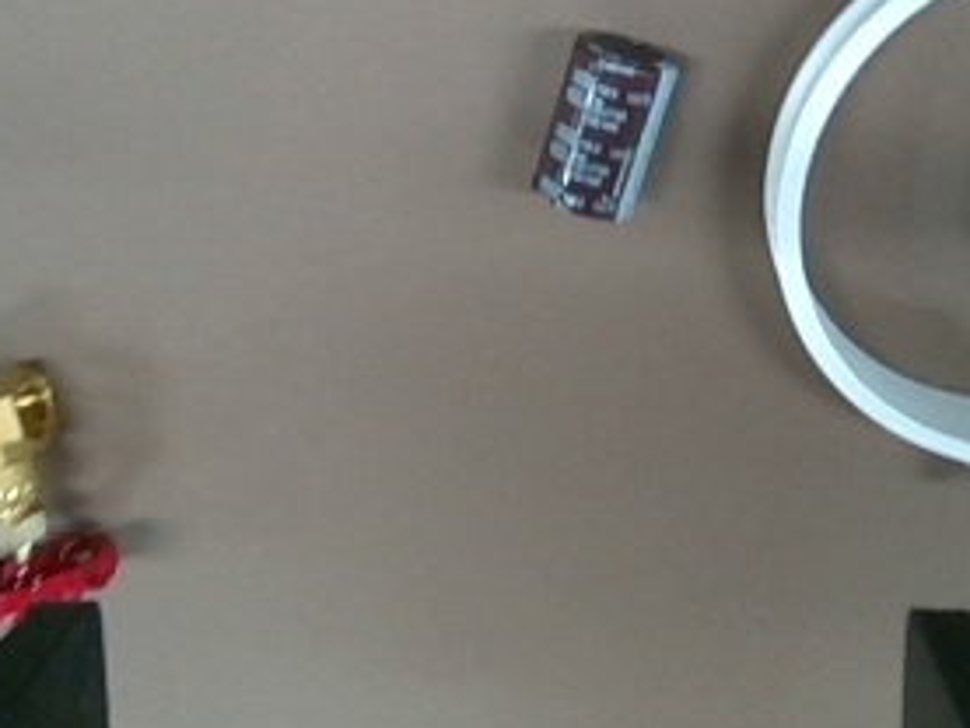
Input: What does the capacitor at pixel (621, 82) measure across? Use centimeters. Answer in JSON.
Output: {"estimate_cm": 2.8}
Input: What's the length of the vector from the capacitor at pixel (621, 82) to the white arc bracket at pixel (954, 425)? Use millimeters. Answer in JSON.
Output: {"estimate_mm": 150}
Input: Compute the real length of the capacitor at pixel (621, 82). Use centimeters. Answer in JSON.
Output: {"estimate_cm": 5.1}
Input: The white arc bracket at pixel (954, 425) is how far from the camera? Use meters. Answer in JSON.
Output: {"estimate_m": 0.409}
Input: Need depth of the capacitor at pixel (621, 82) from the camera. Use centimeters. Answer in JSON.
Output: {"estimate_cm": 36.4}
